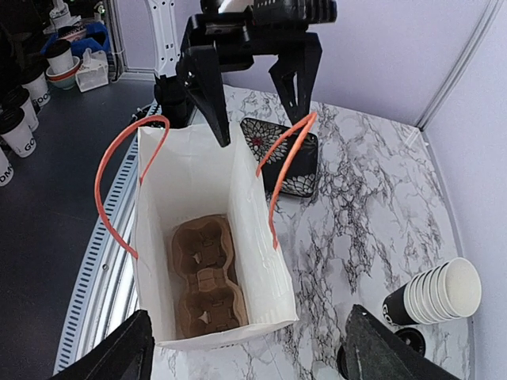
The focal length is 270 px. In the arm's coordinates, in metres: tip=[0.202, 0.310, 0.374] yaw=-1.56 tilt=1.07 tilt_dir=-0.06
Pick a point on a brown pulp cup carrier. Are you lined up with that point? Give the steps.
Brown pulp cup carrier: at (211, 301)
Going straight down, the gripper lands at: (219, 348)
Gap right in the picture ≈ -0.014 m
Gap up in the picture ≈ 0.075 m
Picture right, in the arm's axes = (cos(yaw), sin(yaw)) = (cos(-1.56), sin(-1.56)) = (0.011, -1.000)
Picture up, in the arm's axes = (-sin(yaw), cos(yaw)) = (1.000, 0.011)
Move = gap right × picture right + gap up × picture up = -0.014 × (0.011, -1.000) + 0.075 × (1.000, 0.011) = (0.075, 0.015) m
New position = tip + move = (0.202, 0.310) + (0.075, 0.015) = (0.277, 0.325) m
Distance to move = √(0.075² + 0.015²) = 0.076 m
Lined up (within 0.02 m)? 0.076 ≥ 0.02, so no
